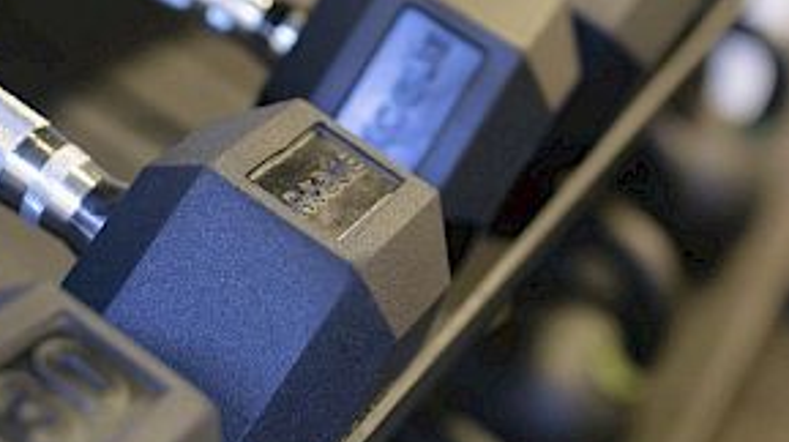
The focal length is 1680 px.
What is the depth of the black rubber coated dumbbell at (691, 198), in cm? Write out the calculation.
Edges: (762, 151), (683, 265)
Physical size ≈ 12.7 cm
Size in the image = sqrt((762 - 683)^2 + (265 - 151)^2) = 139 px
Depth = focal length * physical size / size in the image = 1680 * 12.7 / 139 = 153.5 cm
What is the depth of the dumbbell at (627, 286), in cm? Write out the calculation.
Edges: (556, 245), (663, 345)
Physical size ≈ 11.8 cm
Size in the image = sqrt((663 - 556)^2 + (345 - 245)^2) = 146 px
Depth = focal length * physical size / size in the image = 1680 * 11.8 / 146 = 135.8 cm
